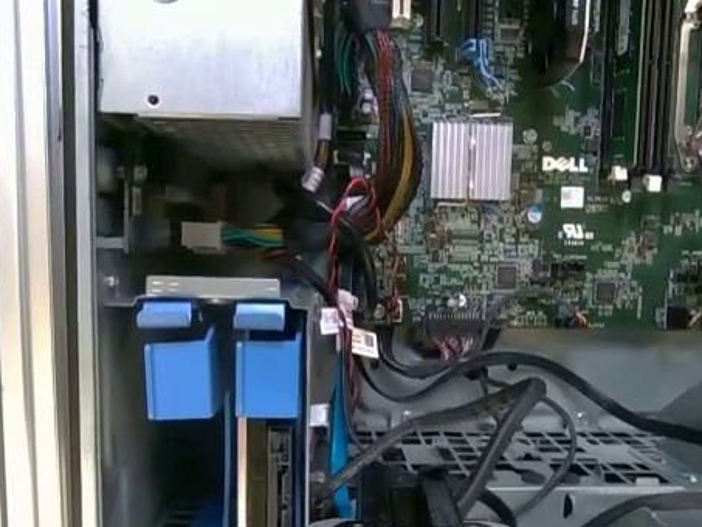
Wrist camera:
Compare the depth of point (230, 347) and point (200, 158); which is closer to the camera?

Point (230, 347)

what is distance of point (124, 5) to the camera

19.0 cm

Now find how far point (550, 386) is from point (230, 347).

22.0 cm

